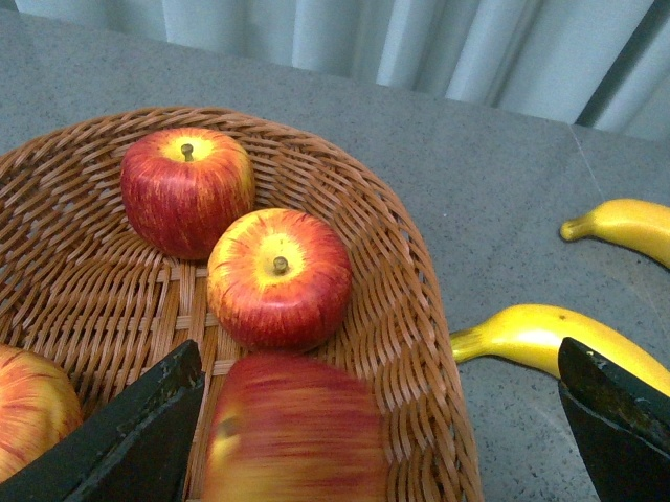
Q: State the distance between the gripper fingertips and the blurred apple @ (294, 433). Answer in metres. Just the number.
A: 0.068
Q: The cropped apple @ (31, 409): lateral and vertical shift needed to align the TCP? Answer in metres.
A: left 0.108, down 0.041
Q: Along the approach direction, how far is the cropped apple @ (31, 409) past the fingertips? Answer in metres. Just the number.
A: 0.015
